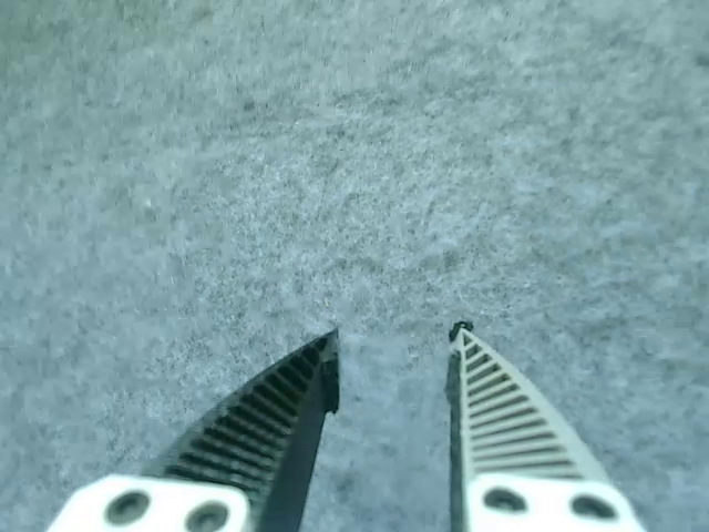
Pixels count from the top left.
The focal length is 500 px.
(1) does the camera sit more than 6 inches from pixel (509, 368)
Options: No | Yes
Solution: No
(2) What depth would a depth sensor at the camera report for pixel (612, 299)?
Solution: 6 inches
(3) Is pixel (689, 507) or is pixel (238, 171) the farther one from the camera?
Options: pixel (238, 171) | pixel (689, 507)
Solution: pixel (238, 171)
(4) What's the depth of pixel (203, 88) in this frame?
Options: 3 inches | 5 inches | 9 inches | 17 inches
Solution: 9 inches
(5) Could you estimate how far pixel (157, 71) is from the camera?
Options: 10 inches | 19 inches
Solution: 10 inches
